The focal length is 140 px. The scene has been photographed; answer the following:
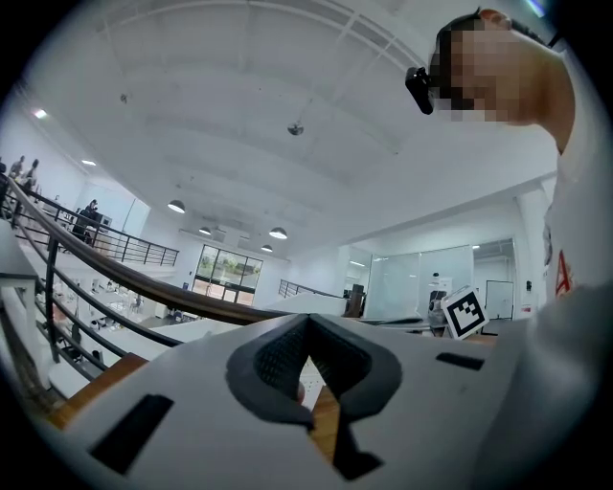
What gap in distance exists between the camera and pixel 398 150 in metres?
2.06

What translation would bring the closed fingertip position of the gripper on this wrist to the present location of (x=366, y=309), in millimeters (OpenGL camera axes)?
(1702, -1799, -3659)

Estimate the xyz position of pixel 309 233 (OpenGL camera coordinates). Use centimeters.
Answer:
(12.6, 38.4, -512.6)

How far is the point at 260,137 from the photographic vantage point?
2.51 meters

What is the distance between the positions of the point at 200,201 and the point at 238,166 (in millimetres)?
2662

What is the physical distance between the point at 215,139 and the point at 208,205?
3.10 metres

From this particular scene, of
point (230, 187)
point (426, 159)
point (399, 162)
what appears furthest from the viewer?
point (230, 187)

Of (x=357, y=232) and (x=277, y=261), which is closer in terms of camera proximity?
(x=357, y=232)

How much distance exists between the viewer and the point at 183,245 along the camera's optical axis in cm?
535.4

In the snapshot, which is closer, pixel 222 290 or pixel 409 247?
pixel 409 247

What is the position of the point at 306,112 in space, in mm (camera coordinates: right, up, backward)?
(-4, 2193, -1908)

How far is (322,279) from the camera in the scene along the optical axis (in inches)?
159.11

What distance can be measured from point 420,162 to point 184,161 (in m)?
5.47

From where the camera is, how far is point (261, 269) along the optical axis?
6.20 m

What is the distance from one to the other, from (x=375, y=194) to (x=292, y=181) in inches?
86.74

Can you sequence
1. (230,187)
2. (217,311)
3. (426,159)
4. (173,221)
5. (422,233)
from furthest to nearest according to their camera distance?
(173,221) > (230,187) > (422,233) > (426,159) > (217,311)

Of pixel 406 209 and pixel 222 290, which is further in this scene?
pixel 222 290

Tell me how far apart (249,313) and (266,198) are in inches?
172.44

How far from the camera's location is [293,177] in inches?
139.74

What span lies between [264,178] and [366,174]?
263.6cm

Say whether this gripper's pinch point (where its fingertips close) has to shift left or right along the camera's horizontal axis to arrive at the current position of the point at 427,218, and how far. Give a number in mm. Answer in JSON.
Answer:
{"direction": "right", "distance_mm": 1546}

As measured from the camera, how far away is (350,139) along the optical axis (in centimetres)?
224.4

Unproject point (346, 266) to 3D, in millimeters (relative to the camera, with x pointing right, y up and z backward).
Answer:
(1036, -566, -3671)

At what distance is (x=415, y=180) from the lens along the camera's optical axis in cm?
171.6

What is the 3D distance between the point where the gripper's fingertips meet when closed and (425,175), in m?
2.40

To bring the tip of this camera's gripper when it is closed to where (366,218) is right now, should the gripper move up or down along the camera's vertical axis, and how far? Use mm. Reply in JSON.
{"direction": "up", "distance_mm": 541}

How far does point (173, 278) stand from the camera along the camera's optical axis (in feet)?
16.66
